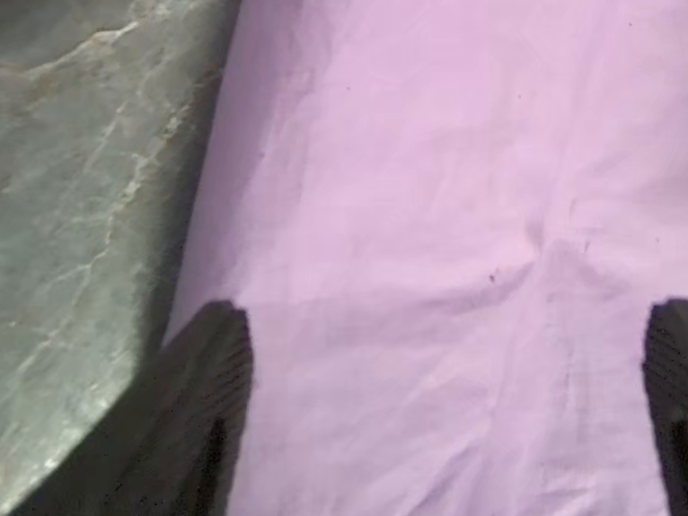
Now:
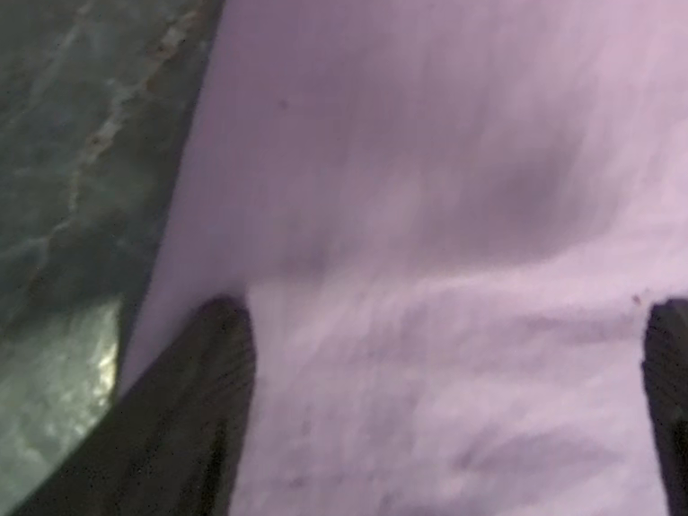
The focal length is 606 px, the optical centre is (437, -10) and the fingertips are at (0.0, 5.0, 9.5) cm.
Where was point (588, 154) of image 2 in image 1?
[449, 178]
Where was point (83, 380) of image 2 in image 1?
[108, 369]
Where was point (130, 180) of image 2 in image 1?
[144, 221]
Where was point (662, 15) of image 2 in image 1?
[483, 85]
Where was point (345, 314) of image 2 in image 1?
[307, 316]
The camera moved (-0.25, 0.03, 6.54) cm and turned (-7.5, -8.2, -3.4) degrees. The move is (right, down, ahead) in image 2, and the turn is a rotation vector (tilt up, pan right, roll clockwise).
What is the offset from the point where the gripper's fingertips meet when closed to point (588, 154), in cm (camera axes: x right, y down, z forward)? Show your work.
Same point in image 1: (449, 178)
Lens distortion: small
Without the rotation = (449, 178) rotated by (7.5, 8.2, 3.4) degrees = (526, 98)
Parallax in x = 526 - 588 = -62 px
Pixels from centre = 526 - 437 = 89 px
Depth = (focal length · move right - pixels from centre · move ahead) / parallax = (606 · (-0.25) - 89 · 6.54) / (-62) = (-151.5 - 582.06) / (-62) = -733.56 / (-62) = 11.8 cm
Right of the camera ≈ 2.9 cm
Down from the camera ≈ 3.0 cm
Offset = (right, down, depth) - fingertips = (2.9, 3.0, 11.8) - (0.0, 5.0, 9.5) = (2.9, -2.0, 2.3) cm
Is that point where the fingertips would close? no
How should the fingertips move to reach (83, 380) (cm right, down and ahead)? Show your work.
Same point in image 1: (108, 369)
Lens distortion: small
Without the rotation = (108, 369) rotated by (7.5, 8.2, 3.4) degrees = (213, 232)
Parallax in y = 232 - 380 = -148 px
Pixels from centre = 232 - (-10) = 242 px
Depth = (focal length · move down - pixels from centre · move ahead) / parallax = (606 · 0.03 - 242 · 6.54) / (-148) = (18.18 - 1582.68) / (-148) = -1564.5 / (-148) = 10.6 cm
Right of the camera ≈ -6.3 cm
Down from the camera ≈ 6.5 cm
Offset = (right, down, depth) - fingertips = (-6.3, 6.5, 10.6) - (0.0, 5.0, 9.5) = (-6.3, 1.5, 1.1) cm
Is that point where the fingertips would close? no
